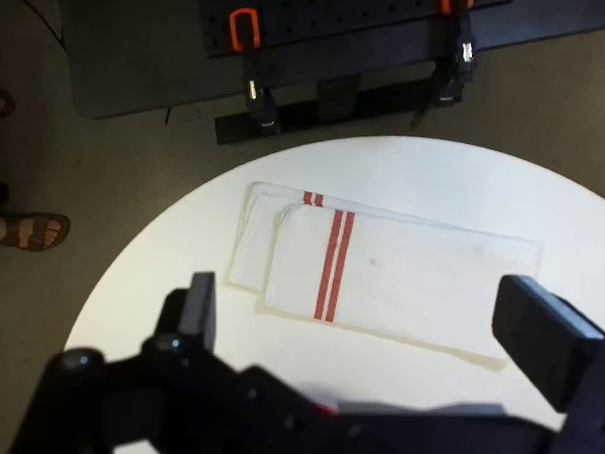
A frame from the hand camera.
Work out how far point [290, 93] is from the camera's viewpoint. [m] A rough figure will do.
1.51 m
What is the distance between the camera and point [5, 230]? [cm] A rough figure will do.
157 cm
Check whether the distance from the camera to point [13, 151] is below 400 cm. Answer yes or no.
Yes
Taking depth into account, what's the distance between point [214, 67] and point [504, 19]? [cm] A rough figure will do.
31 cm
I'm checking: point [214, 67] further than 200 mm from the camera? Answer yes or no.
Yes
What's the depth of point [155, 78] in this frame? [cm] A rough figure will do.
57 cm
